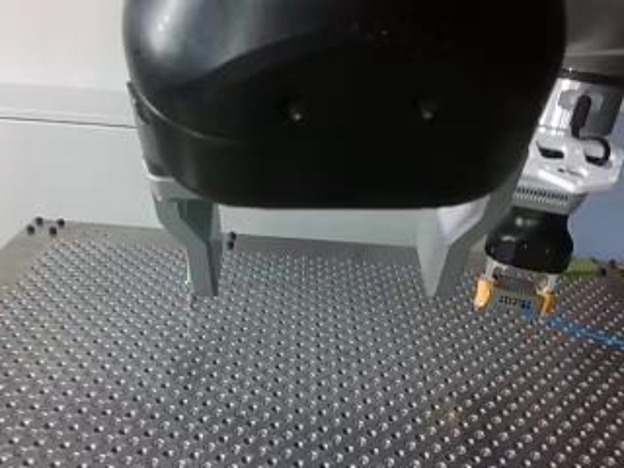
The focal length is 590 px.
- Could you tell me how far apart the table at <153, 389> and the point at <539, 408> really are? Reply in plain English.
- My estimate is 0.345m.
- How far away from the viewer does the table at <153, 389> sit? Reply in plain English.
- Depth: 0.512m.
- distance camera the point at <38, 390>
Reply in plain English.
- It's roughly 0.495m from the lens.
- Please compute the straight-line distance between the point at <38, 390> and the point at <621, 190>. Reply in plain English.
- It comes to 0.944m.
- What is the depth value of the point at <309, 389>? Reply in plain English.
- The point at <309, 389> sits about 0.535m away.
